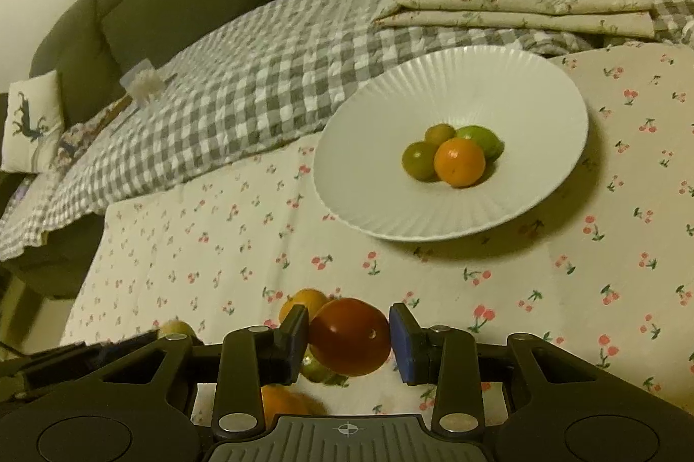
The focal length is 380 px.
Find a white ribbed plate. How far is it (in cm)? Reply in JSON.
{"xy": [512, 93], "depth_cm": 27.4}
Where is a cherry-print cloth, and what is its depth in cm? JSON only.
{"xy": [630, 270], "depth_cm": 17.3}
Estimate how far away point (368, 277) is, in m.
0.259
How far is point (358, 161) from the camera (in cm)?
30.5
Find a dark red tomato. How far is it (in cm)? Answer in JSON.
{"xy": [349, 334], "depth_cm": 13.0}
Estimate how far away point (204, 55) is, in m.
0.678
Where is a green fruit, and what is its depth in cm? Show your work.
Pixel: (417, 159)
Endpoints: (417, 179), (420, 141)
Span in pixels = √((420 - 417)² + (179 - 141)²) = 38 px
Actual span ≈ 2.8 cm
Depth = focal length · actual span / span in pixels = 380 · 2.8 / 38 = 28.0 cm
